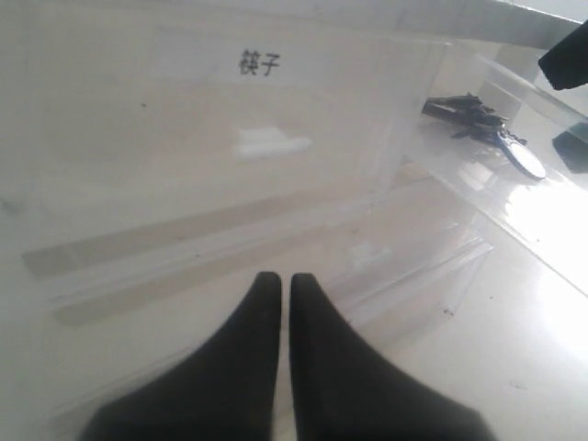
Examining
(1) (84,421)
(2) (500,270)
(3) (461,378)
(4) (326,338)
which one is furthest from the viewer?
(2) (500,270)

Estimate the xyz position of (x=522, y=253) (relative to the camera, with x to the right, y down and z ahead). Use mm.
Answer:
(252, 58, 501)

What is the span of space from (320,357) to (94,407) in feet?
0.69

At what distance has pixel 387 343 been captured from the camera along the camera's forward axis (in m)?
0.34

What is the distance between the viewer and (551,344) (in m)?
0.38

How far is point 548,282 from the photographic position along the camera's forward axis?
460mm

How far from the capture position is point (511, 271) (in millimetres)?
463

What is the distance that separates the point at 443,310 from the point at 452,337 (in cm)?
3.0

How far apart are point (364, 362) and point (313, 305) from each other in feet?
0.08

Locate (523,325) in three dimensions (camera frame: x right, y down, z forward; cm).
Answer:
(19.8, 10.8, 39.2)

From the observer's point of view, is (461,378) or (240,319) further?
(461,378)

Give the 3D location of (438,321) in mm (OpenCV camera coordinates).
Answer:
(119, 99, 371)

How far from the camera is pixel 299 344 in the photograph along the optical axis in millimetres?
78

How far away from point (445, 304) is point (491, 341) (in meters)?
0.04

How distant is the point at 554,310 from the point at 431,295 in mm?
126

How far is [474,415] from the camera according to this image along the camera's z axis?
0.985 feet

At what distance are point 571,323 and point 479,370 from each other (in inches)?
5.38

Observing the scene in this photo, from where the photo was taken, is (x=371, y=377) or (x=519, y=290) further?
(x=519, y=290)

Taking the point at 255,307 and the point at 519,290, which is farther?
the point at 519,290

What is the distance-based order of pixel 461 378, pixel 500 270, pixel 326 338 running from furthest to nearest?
1. pixel 500 270
2. pixel 461 378
3. pixel 326 338

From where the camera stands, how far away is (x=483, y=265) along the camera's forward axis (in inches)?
18.17

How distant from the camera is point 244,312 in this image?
0.300ft

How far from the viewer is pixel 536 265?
48.6 cm
